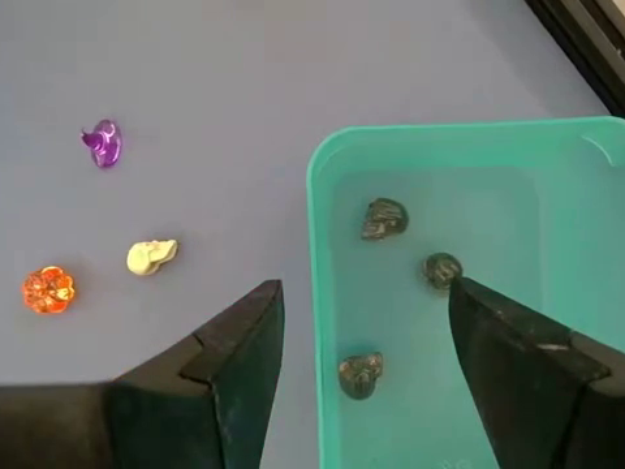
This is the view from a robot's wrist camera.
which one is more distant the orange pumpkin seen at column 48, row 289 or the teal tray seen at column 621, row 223 That would be the orange pumpkin.
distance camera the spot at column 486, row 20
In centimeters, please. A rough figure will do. 21 centimeters from the camera.
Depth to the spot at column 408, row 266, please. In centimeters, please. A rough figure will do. That's 22 centimeters.
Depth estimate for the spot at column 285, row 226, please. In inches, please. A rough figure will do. The spot at column 285, row 226 sits about 9 inches away.
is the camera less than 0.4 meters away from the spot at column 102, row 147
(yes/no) Yes
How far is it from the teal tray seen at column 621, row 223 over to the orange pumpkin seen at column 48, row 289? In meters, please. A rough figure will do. Around 0.26 meters.
